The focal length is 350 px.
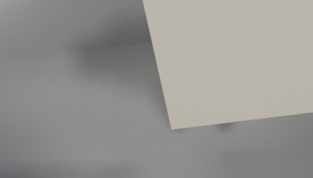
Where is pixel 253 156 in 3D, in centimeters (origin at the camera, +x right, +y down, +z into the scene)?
(2.5, 1.8, 9.1)

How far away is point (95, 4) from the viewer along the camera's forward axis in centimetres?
7.7

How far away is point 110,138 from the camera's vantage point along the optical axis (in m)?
0.093

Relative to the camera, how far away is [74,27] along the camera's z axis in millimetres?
80

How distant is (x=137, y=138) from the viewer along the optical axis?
93 millimetres

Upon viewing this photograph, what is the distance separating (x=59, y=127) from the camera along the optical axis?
94 mm

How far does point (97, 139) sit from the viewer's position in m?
0.094

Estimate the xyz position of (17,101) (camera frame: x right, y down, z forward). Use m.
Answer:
(-0.035, 0.003, 0.091)

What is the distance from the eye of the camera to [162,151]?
0.094 m

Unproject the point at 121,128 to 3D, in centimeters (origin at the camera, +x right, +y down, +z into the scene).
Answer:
(-0.9, 1.0, 9.2)

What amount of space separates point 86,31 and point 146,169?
41 mm

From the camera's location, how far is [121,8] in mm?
77

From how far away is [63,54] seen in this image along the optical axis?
8.4 centimetres
